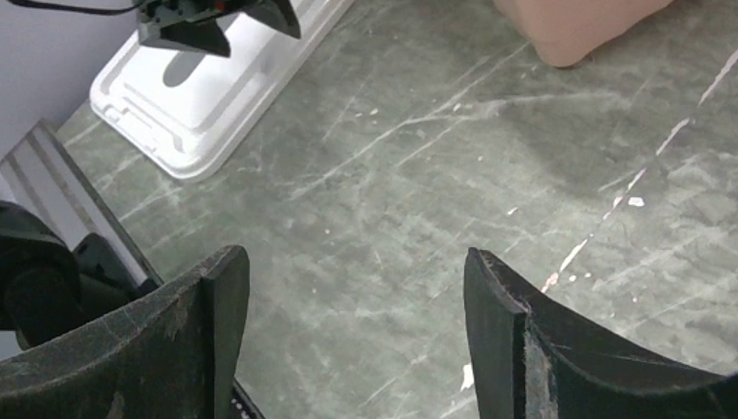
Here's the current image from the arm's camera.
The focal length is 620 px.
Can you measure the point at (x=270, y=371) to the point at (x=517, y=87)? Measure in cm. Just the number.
26.1
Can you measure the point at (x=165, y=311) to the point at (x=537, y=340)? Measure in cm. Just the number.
6.0
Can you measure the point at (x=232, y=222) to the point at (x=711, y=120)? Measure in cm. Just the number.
34.6
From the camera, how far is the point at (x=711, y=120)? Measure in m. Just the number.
0.367
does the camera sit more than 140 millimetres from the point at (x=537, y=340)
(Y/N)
N.
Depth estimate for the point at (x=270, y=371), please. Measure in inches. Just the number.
16.6
